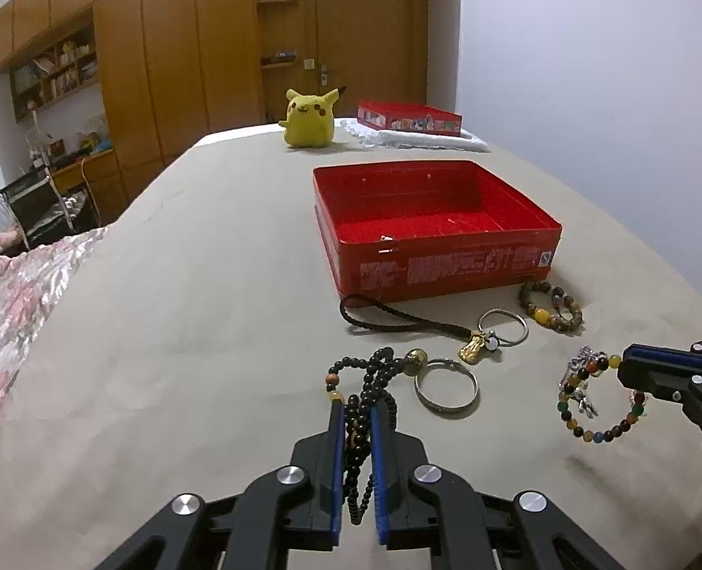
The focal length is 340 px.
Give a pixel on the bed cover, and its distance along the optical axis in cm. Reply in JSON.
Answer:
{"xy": [162, 332], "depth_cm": 29.5}

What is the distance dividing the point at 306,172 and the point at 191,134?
1823 millimetres

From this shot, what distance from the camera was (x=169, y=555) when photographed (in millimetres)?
44

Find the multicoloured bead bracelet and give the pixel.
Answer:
[595,404]

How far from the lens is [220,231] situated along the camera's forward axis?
0.452 metres

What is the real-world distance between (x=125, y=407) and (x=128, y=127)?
238.9 centimetres

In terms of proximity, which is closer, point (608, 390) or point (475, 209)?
point (608, 390)

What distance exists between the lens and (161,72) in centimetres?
164.0

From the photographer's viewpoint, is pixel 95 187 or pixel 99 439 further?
pixel 95 187

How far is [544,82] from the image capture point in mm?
1202

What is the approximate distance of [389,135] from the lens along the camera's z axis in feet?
2.626

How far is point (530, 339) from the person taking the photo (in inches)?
10.83

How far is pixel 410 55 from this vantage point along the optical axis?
93.99 inches

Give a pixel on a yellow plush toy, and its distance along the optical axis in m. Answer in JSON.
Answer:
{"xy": [308, 118], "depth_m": 0.753}

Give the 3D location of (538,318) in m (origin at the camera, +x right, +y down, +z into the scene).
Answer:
(0.179, 0.029, 0.290)

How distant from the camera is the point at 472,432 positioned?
0.207 metres

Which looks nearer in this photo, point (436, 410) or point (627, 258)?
point (436, 410)

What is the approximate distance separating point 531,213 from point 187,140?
7.396ft

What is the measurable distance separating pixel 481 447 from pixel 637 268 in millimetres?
415

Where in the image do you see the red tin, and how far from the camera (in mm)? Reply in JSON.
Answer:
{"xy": [434, 220], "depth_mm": 461}

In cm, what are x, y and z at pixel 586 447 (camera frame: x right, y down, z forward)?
(17.3, 11.4, 18.3)
